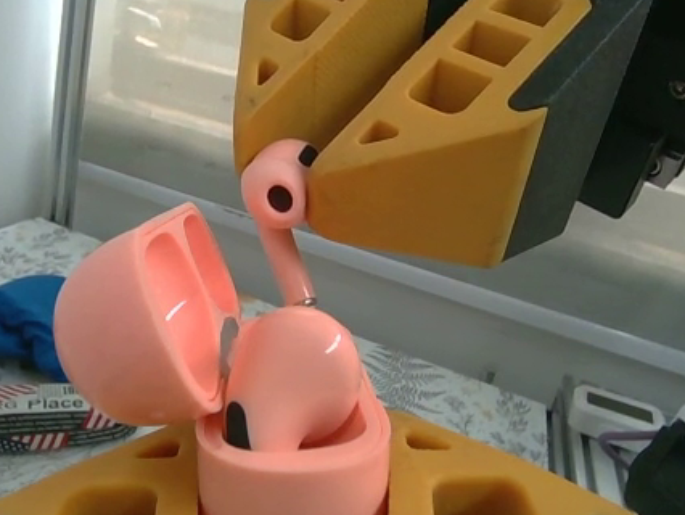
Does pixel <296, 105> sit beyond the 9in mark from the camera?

No

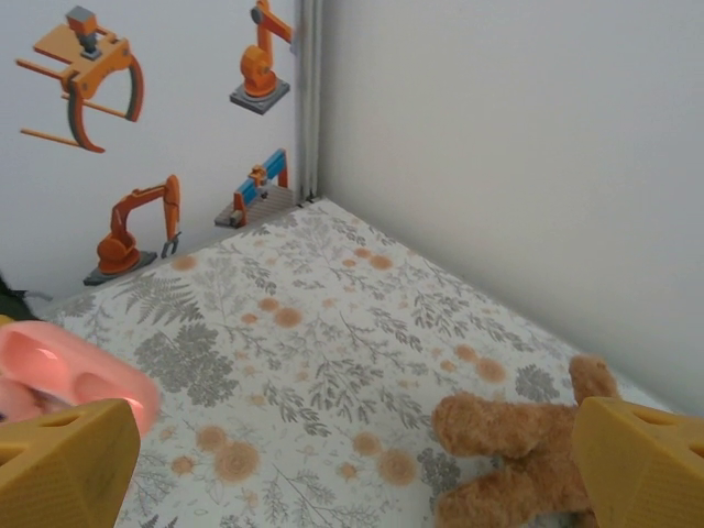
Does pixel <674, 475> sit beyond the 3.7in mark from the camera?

No

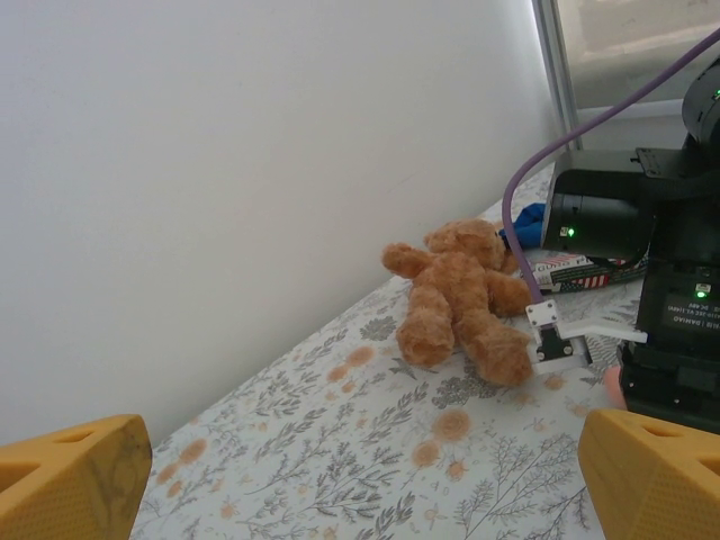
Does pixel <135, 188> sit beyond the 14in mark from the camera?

Yes

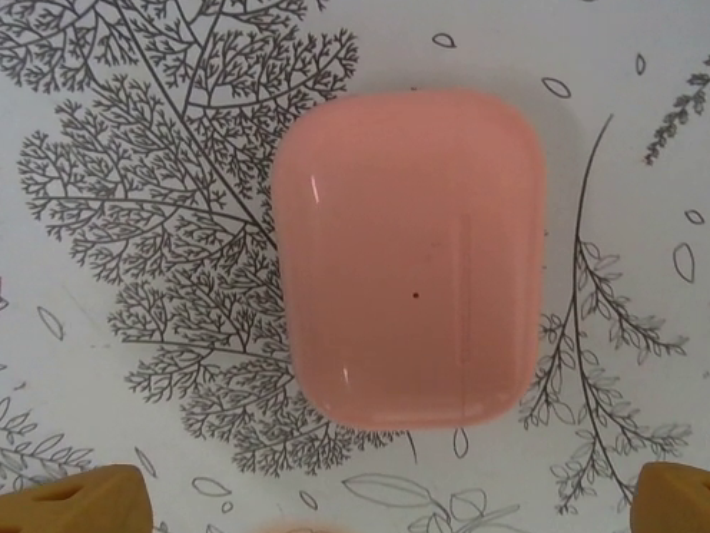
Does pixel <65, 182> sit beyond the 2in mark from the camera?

Yes

